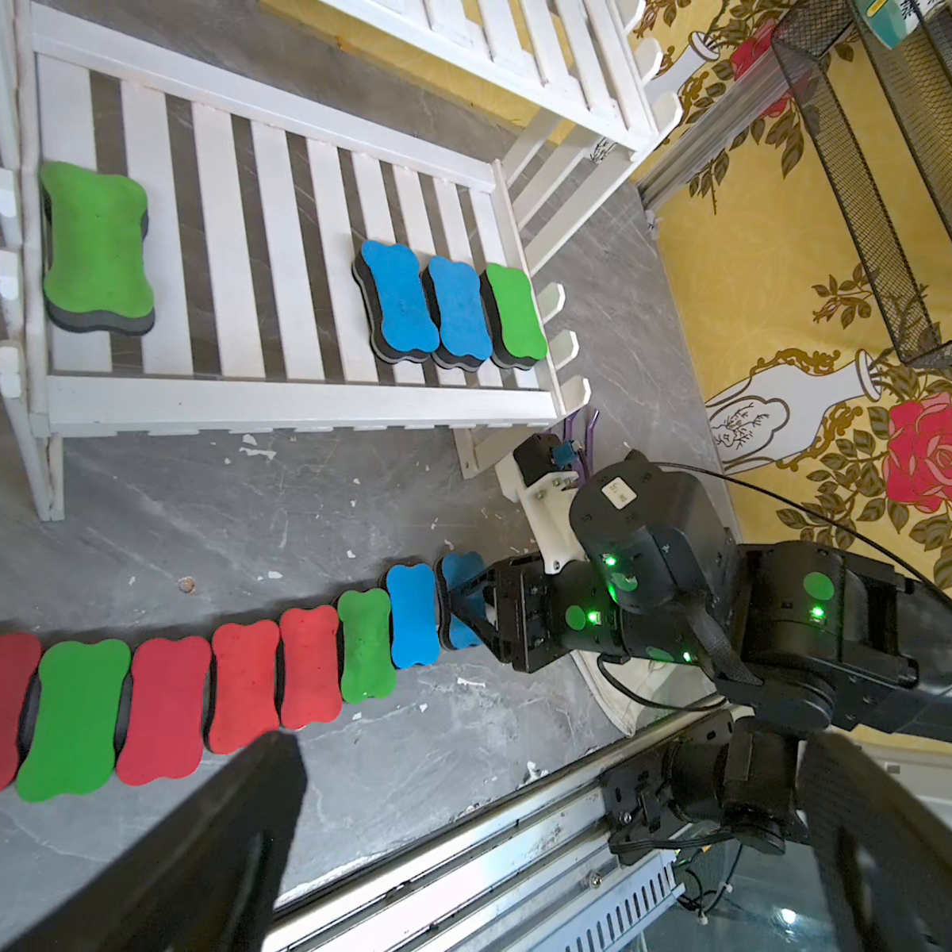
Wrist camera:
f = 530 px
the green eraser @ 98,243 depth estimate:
24 cm
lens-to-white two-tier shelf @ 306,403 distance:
28 cm
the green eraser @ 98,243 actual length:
7 cm
